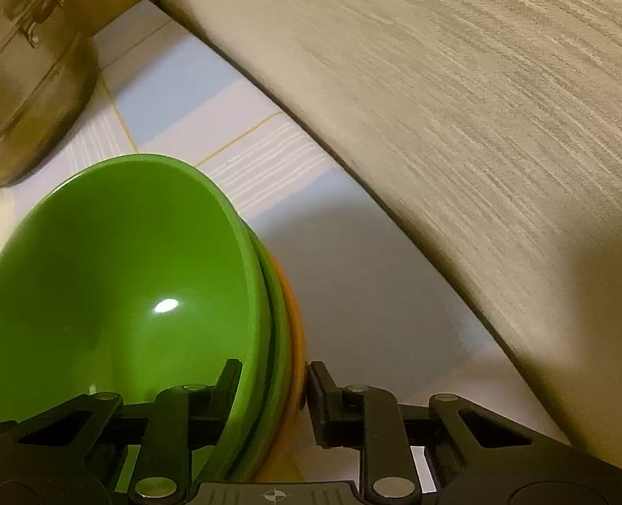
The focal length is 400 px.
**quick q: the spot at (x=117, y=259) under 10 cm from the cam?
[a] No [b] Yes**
a

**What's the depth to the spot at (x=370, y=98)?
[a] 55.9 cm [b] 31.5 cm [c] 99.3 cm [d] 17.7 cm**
d

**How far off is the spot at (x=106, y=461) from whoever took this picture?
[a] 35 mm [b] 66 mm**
b

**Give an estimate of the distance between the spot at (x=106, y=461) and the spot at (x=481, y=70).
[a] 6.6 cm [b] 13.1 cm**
b

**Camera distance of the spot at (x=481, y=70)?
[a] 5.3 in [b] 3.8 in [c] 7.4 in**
b

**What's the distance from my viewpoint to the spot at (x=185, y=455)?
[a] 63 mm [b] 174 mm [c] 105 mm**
a

